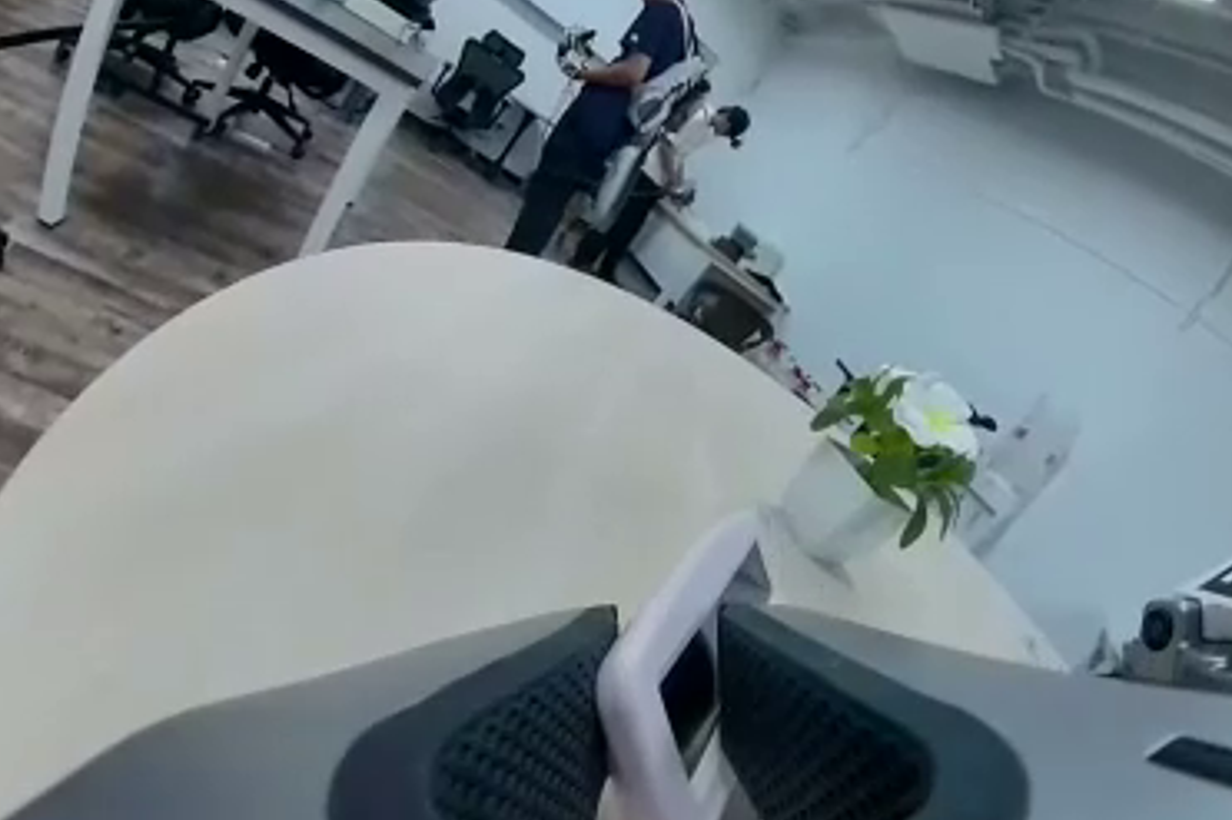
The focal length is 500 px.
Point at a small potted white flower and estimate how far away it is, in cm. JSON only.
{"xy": [898, 456], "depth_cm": 30.5}
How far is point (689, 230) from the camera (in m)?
3.353
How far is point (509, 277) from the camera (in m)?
0.420
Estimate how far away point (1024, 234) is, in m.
2.694
